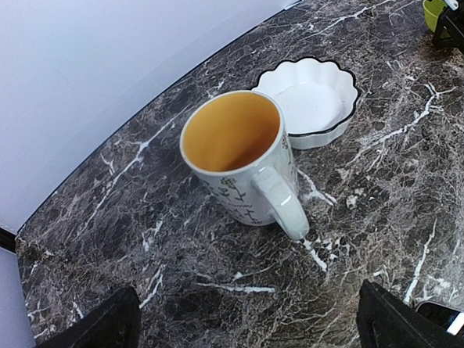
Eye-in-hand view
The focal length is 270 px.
(1) The white scalloped bowl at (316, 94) right of the gripper? Yes or no?
Solution: yes
(2) Up or down in my own frame, to aim at the white scalloped bowl?
Solution: Move the hand up.
(3) The gripper needs to line up with the mug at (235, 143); what side-to-side move does that take? [millimetres]
Solution: 12 mm to the left.
(4) Camera distance of the mug? [millimetres]
Solution: Around 268 mm.
